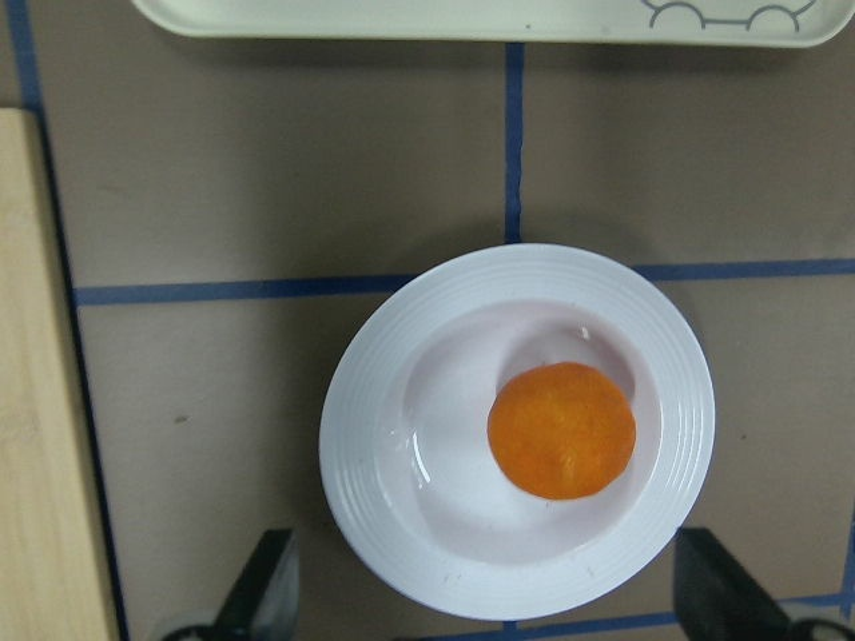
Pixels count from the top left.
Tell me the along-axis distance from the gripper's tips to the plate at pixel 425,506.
19.6 cm.
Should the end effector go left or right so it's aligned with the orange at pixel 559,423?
Right.
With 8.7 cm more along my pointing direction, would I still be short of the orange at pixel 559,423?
Yes.
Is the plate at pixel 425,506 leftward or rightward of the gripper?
Left.
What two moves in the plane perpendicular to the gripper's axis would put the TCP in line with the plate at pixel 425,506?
1.6 cm to the left, then 7.1 cm down.
